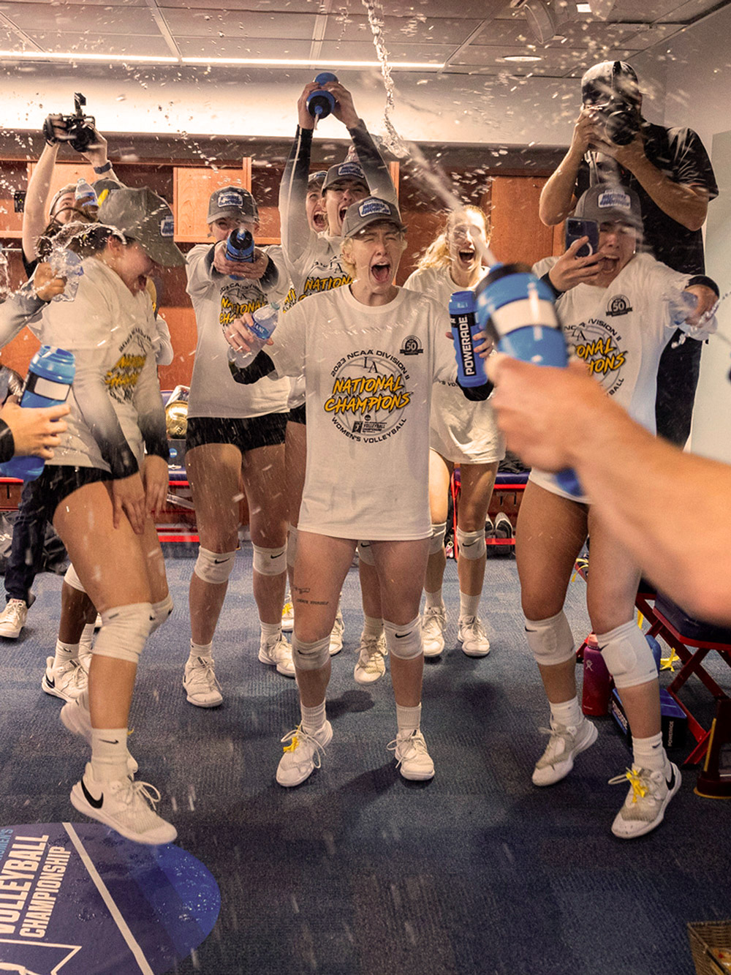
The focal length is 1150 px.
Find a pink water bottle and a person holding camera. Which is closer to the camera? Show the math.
Pink water bottle: at (595, 682), depth ≈ 344.4 cm
Person holding camera: at (560, 521), depth ≈ 278.9 cm
Depths: 278.9 < 344.4
Closer: person holding camera
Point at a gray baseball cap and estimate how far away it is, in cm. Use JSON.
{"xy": [143, 222], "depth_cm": 254.7}
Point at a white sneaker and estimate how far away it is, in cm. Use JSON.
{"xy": [123, 807], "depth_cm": 257.2}
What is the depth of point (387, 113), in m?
2.77
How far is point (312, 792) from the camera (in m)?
2.99
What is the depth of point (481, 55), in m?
2.79
